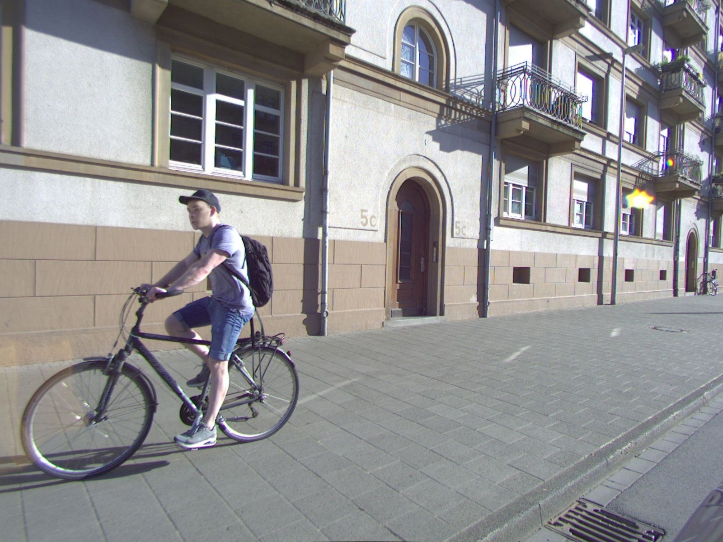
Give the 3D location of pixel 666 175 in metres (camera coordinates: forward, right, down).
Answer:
(17.15, 11.83, -3.58)

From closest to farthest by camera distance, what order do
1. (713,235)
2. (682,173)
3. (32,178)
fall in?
(32,178) → (682,173) → (713,235)

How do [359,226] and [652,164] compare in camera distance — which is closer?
[359,226]

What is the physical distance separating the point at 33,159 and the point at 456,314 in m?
7.88

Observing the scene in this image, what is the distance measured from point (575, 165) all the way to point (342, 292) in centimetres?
912

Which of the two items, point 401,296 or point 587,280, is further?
point 587,280

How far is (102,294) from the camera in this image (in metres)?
5.67

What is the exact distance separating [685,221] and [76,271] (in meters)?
22.9

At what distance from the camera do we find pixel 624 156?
607 inches

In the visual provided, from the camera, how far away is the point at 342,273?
314 inches

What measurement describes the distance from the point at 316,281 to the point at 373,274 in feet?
4.16

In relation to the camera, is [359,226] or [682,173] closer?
[359,226]

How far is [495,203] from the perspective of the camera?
35.3 ft

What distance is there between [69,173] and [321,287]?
3.87 metres

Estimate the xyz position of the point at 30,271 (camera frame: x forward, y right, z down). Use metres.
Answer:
(5.22, -3.80, 0.01)

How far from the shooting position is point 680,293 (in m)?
19.4

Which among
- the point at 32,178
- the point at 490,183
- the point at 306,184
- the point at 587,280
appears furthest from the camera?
the point at 587,280

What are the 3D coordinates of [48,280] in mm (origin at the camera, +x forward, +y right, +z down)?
(5317, -3662, 107)

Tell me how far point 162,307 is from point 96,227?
3.35 metres

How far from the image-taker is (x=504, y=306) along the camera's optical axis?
36.6 ft

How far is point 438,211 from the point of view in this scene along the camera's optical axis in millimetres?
9652

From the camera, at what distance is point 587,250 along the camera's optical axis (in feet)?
45.7

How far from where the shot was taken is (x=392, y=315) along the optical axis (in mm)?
9237
